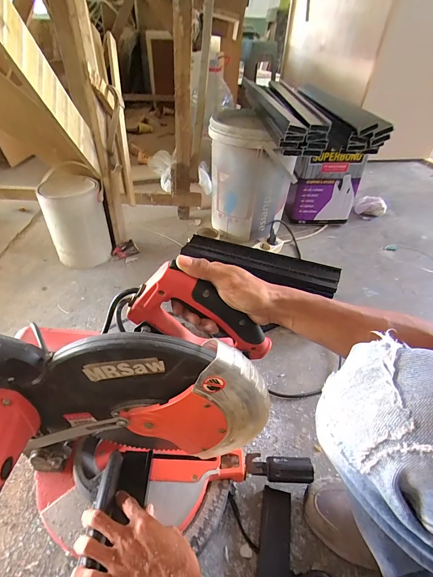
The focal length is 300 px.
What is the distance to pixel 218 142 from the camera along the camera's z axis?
3.187 ft

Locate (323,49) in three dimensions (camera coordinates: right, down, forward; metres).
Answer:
(0.541, -1.215, 1.678)

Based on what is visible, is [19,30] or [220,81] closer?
[19,30]

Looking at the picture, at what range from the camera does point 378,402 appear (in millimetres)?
199

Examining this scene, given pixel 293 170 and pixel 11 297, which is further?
pixel 293 170

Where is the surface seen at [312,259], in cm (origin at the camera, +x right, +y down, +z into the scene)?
(33.2, -9.7, 108.5)

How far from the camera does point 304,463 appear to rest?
492mm

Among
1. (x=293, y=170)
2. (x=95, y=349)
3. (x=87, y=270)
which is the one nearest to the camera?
(x=95, y=349)

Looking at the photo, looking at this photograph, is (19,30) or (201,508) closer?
(201,508)

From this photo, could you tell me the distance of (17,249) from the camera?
3.288 ft

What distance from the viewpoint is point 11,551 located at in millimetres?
412

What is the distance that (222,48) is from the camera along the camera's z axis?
75.74 inches

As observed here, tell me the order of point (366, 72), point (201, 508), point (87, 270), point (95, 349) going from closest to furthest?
point (95, 349) → point (201, 508) → point (87, 270) → point (366, 72)

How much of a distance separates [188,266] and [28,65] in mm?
511

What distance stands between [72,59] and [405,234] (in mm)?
1190

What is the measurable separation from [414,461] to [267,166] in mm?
927

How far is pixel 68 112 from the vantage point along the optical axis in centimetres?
68.7

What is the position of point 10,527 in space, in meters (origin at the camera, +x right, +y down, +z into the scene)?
(-0.323, 0.375, 0.434)

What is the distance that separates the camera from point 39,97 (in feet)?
1.93

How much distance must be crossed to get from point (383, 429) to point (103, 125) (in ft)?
3.07

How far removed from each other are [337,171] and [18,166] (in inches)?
58.63

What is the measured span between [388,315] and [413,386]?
8.19 inches

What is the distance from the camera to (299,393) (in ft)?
2.13
